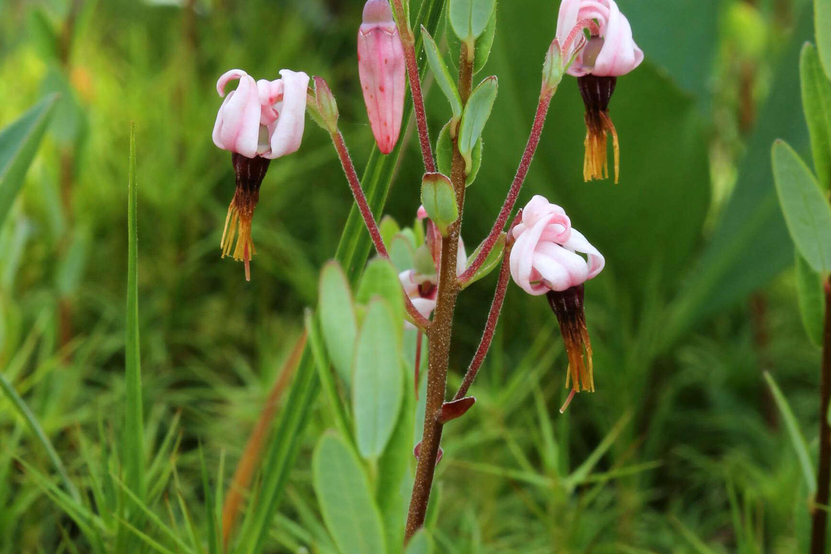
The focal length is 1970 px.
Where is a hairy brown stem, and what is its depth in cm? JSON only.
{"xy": [439, 334], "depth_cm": 14.6}
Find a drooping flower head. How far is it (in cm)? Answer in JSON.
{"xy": [256, 143], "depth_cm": 14.2}
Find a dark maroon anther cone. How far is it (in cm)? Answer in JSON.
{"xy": [597, 126], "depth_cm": 14.8}
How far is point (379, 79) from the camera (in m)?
0.143
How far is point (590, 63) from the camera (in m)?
0.146
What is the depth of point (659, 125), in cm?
22.0
